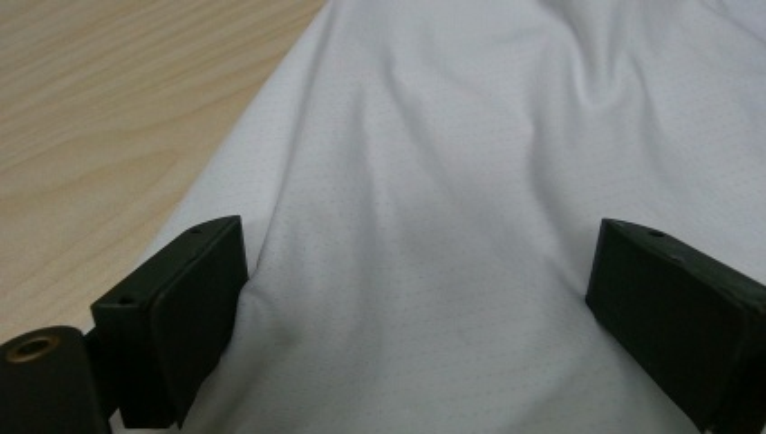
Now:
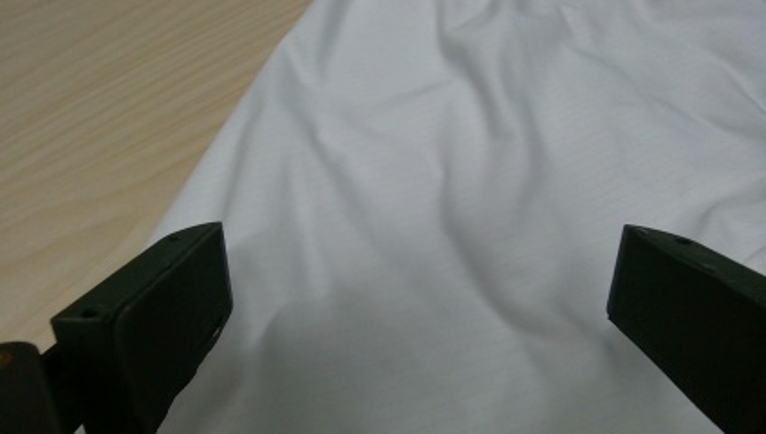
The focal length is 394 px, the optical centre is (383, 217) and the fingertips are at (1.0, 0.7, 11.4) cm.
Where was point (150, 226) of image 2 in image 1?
[200, 163]
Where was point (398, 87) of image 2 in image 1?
[485, 29]
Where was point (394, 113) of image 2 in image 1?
[480, 56]
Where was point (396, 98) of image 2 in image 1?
[483, 41]
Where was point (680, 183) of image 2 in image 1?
out of view
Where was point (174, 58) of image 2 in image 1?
out of view
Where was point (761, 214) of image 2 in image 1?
out of view
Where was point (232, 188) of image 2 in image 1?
[295, 124]
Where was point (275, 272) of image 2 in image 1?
[342, 217]
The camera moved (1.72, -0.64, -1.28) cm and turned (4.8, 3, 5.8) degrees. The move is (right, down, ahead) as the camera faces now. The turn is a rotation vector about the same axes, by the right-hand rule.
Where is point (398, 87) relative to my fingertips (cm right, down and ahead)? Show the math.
In image 1: (485, 29)
Lens distortion: small
Corrected for the turn = (485, 29) rotated by (-4.8, -3, -5.8) degrees = (443, 62)
Disparity in x = 443 - 398 = 45 px
Pixels from centre = 443 - 383 = 60 px
Depth = (focal length * move right - pixels from centre * move ahead) / disparity = (394 * 1.72 - 60 * (-1.28)) / 45 = (677.68 - (-76.8)) / 45 = 754.48 / 45 = 16.8 cm
Right of the camera = (x - centre x) * depth / focal length = (398 - 383) * 16.8 / 394 = 0.6 cm
Down from the camera = (y - centre y) * depth / focal length = (87 - 217) * 16.8 / 394 = -5.5 cm
From the fingertips = (right, down, depth) - fingertips = (0.6, -5.5, 16.8) - (1.0, 0.7, 11.4) = (-0.4, -6.2, 5.4) cm
Between the fingers? no
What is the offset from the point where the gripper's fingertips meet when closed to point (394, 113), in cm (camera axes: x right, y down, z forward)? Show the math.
In image 1: (480, 56)
Lens distortion: small
Corrected for the turn = (480, 56) rotated by (-4.8, -3, -5.8) degrees = (441, 87)
Disparity in x = 441 - 394 = 47 px
Pixels from centre = 441 - 383 = 58 px
Depth = (focal length * move right - pixels from centre * move ahead) / disparity = (394 * 1.72 - 58 * (-1.28)) / 47 = (677.68 - (-74.24)) / 47 = 751.92 / 47 = 16.0 cm
Right of the camera = (x - centre x) * depth / focal length = (394 - 383) * 16.0 / 394 = 0.4 cm
Down from the camera = (y - centre y) * depth / focal length = (113 - 217) * 16.0 / 394 = -4.2 cm
From the fingertips = (right, down, depth) - fingertips = (0.4, -4.2, 16.0) - (1.0, 0.7, 11.4) = (-0.6, -4.9, 4.6) cm
Between the fingers? no
